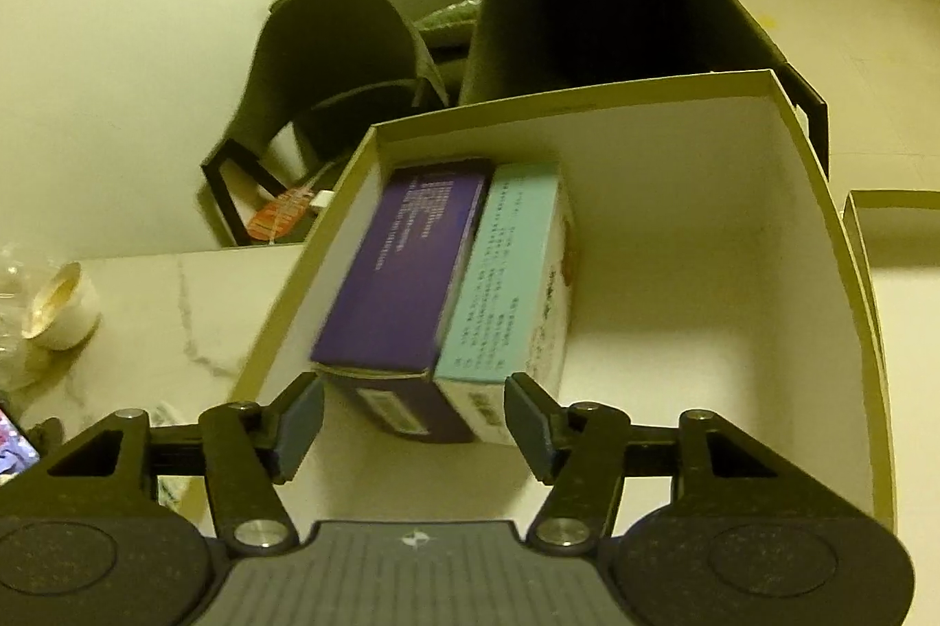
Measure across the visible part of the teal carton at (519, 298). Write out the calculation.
Actual size ≈ 15.0 cm
Opposite edges: (479, 439), (556, 170)
Size in pixels = √((556 − 479)² + (439 − 170)²) = 280 px
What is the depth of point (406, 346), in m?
0.229
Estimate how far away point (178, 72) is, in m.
0.954
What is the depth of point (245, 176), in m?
1.106
